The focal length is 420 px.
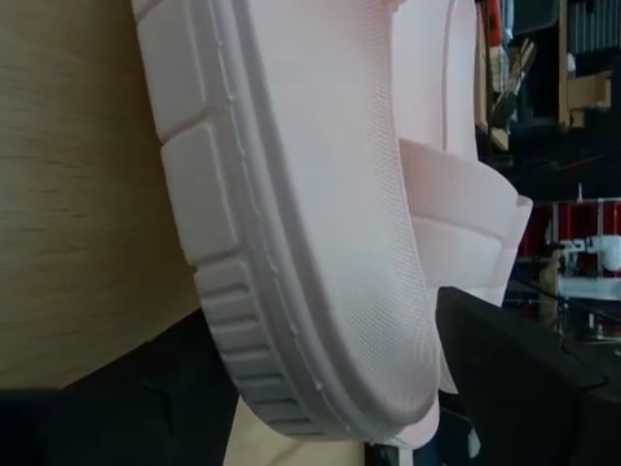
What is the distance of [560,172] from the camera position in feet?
10.722

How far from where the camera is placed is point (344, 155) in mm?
78

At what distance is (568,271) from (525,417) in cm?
224.0

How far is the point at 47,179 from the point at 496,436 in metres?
0.103

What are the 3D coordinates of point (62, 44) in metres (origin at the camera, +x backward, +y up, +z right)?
(-0.088, 0.040, -0.053)

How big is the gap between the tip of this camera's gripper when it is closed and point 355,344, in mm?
34

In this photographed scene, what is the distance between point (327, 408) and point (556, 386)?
1.49 inches

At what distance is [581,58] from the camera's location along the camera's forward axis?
3195 millimetres

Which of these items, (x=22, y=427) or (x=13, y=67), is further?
(x=13, y=67)

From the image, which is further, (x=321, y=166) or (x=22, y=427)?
(x=321, y=166)

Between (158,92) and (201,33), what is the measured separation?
0.013m

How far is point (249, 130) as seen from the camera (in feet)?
0.214

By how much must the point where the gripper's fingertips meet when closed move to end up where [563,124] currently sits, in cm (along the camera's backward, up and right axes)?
(-306.3, 83.9, 190.9)

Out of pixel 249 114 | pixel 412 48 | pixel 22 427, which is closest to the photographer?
pixel 22 427

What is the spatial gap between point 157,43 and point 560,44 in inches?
154.55

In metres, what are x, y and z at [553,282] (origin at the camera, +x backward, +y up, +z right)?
(-1.925, -0.230, 1.118)

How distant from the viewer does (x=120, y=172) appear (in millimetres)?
101

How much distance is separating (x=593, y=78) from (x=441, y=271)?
3773 millimetres

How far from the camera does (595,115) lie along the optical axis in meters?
3.160

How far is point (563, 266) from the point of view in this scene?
6.470 ft

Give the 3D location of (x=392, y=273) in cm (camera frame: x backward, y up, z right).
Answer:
(-8.6, -0.8, 1.7)

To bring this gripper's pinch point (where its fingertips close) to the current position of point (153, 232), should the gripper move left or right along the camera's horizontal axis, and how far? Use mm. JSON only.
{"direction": "left", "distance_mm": 50}

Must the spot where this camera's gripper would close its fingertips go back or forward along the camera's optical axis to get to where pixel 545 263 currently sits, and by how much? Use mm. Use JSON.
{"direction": "forward", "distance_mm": 1880}

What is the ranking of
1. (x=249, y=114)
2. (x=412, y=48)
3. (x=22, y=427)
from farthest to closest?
(x=412, y=48) > (x=249, y=114) > (x=22, y=427)

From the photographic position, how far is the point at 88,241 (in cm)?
9.4

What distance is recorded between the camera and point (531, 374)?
6.9 cm

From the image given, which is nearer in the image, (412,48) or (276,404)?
(276,404)
